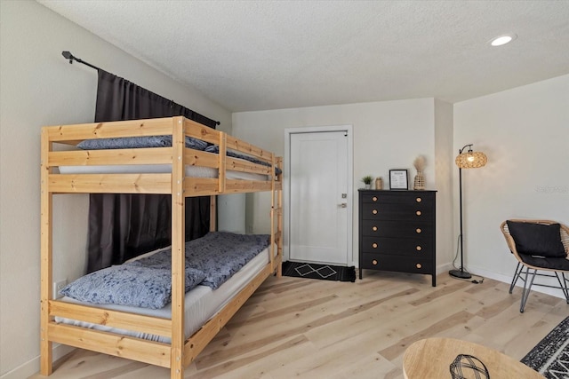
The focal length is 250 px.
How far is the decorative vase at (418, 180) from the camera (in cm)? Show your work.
Edge pixels: (419, 171), (419, 190)
Physical size ≈ 24.0 cm
Apparent size = 190 − 171 = 19 px
Depth = focal length × physical size ÷ apparent size = 250 × 24.0 ÷ 19 = 315.8 cm
